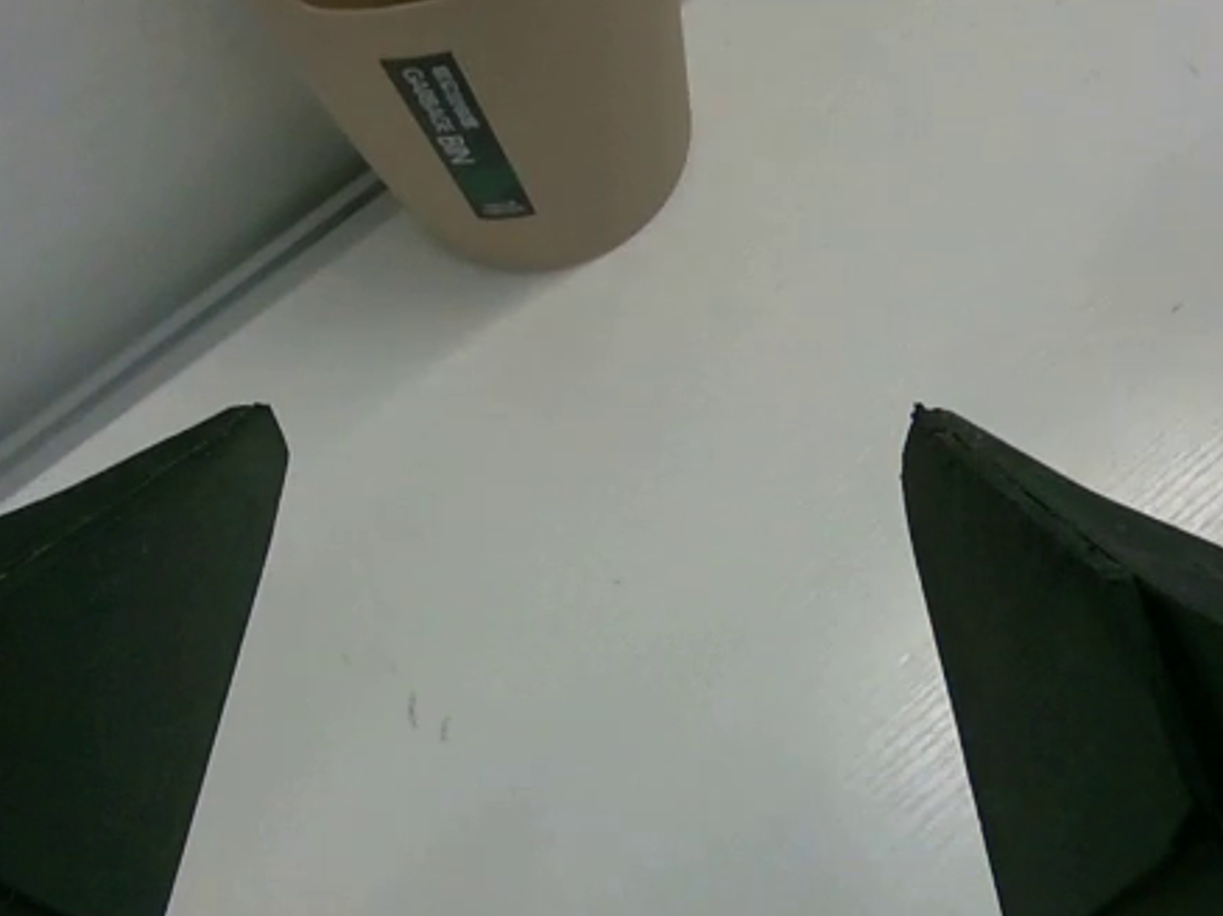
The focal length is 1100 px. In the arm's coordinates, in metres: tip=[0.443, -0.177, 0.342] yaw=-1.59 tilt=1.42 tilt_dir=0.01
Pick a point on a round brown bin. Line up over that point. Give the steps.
Round brown bin: pixel (481, 18)
Spot straight below the gripper: (777, 774)
Error right in the image: about -0.067 m
Error up in the image: about 0.215 m
Image right, in the arm's axes = (cos(yaw), sin(yaw)) = (cos(-1.59), sin(-1.59)) = (-0.019, -1.000)
Image up, in the arm's axes = (-sin(yaw), cos(yaw)) = (1.000, -0.019)
Move = error right * image right + error up * image up = -0.067 * (-0.019, -1.000) + 0.215 * (1.000, -0.019) = (0.216, 0.063) m
Goal = tip + move = (0.443, -0.177) + (0.216, 0.063) = (0.659, -0.114) m
Distance to move = sqrt(0.216^2 + 0.063^2) = 0.225 m
Lined up to begin with (within 0.02 m)? 0.225 >= 0.02, so no
